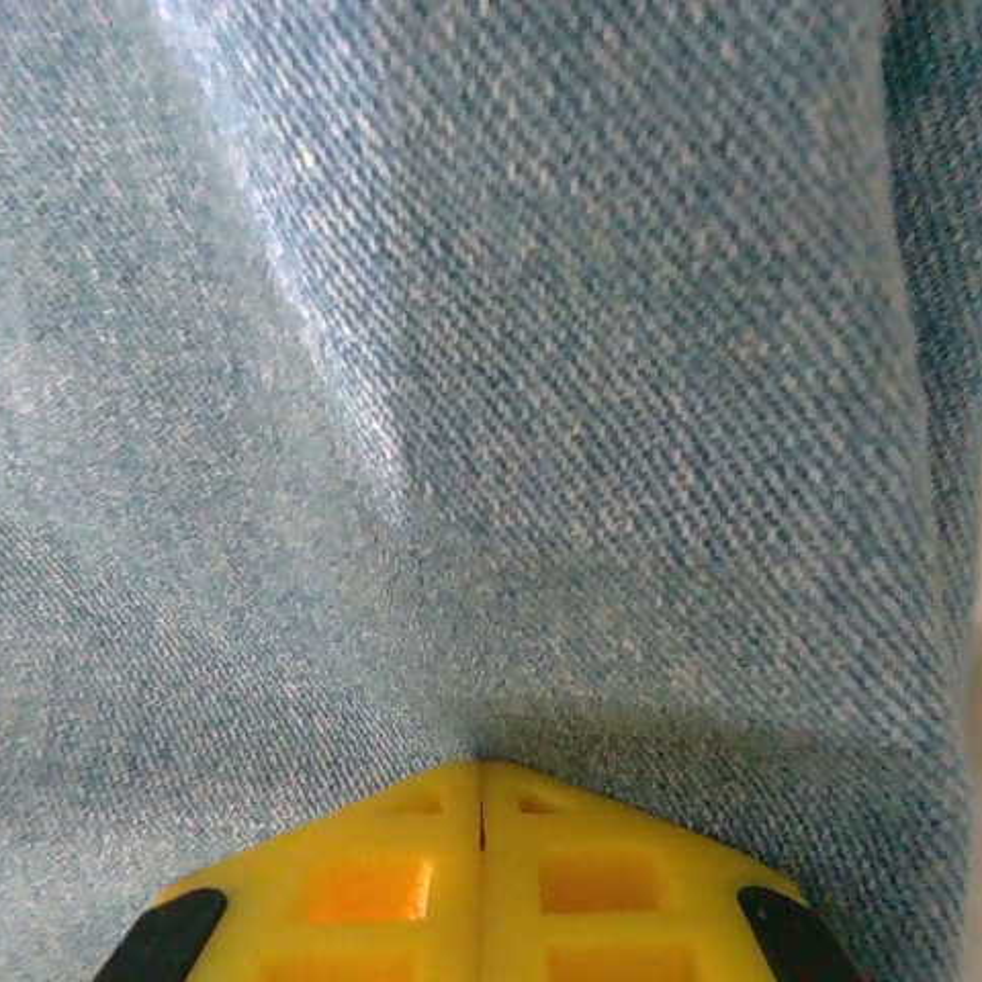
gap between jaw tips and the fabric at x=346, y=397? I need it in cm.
5.1 cm
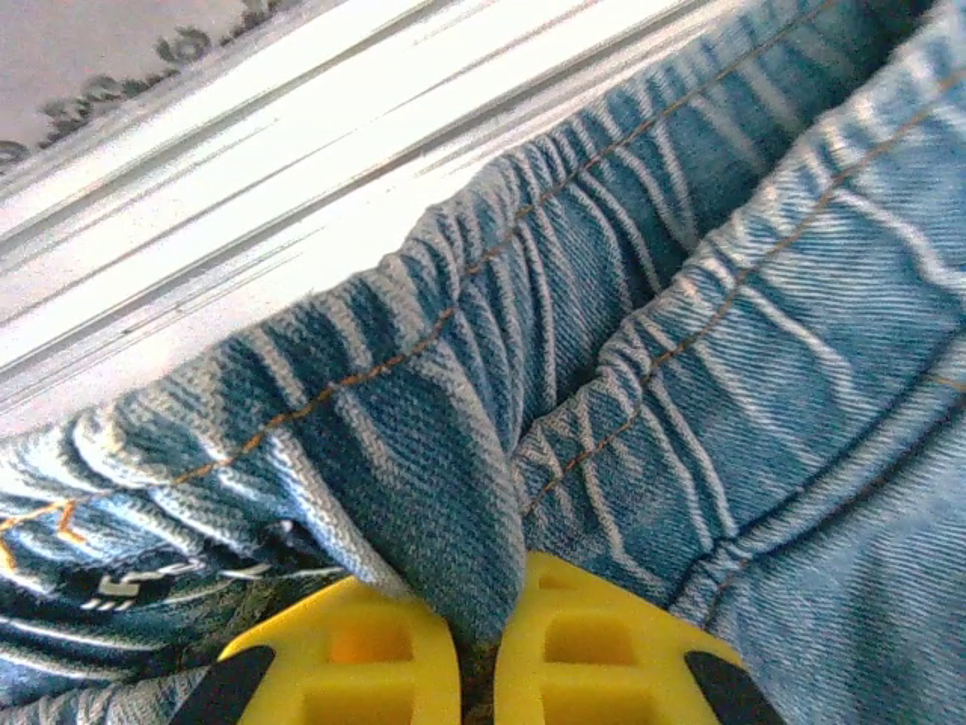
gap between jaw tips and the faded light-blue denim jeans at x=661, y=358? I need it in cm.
5.2 cm
